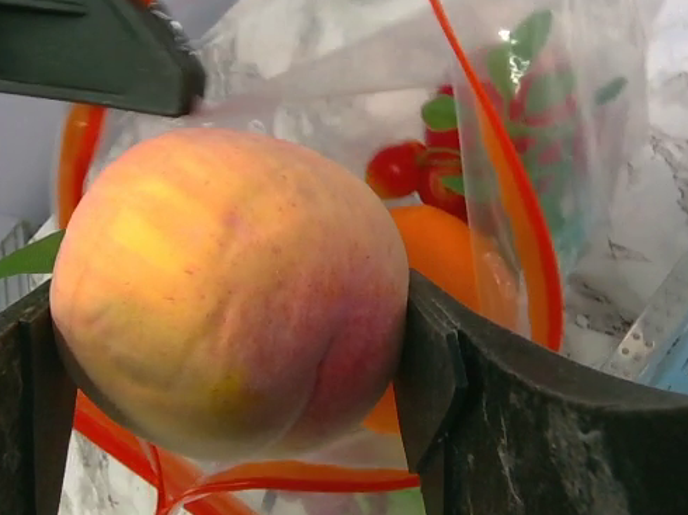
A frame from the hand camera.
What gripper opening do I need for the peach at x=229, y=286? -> about 7.3 cm
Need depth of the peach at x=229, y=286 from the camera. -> about 9.8 cm
